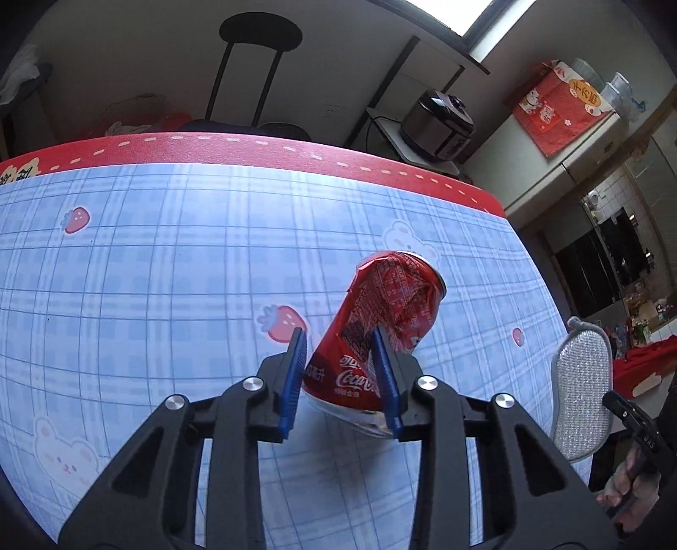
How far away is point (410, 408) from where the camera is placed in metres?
0.071

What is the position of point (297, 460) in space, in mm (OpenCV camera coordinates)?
(-24, 107, 119)

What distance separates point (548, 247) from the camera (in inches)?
96.15

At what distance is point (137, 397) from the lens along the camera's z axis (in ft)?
0.320

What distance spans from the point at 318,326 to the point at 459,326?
0.132 m

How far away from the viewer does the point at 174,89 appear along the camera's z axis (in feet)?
1.998

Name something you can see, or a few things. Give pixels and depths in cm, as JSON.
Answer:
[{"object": "blue checked tablecloth", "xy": [169, 275], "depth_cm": 13.6}, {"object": "crushed red cola can", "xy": [395, 296], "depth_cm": 12.2}]

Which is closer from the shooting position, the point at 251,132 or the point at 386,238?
the point at 386,238

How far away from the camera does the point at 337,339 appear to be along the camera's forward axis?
11.1 centimetres

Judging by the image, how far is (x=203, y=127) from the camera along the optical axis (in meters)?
0.576

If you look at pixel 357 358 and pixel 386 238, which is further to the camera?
pixel 386 238

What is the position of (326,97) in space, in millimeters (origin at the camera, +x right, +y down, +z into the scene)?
(-55, -748, 937)

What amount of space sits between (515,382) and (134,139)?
45.4 cm

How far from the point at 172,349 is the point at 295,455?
0.091m

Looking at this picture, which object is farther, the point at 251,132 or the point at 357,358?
the point at 251,132

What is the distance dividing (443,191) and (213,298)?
0.956 ft

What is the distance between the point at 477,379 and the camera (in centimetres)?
19.6

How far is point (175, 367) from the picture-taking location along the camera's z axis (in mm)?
116
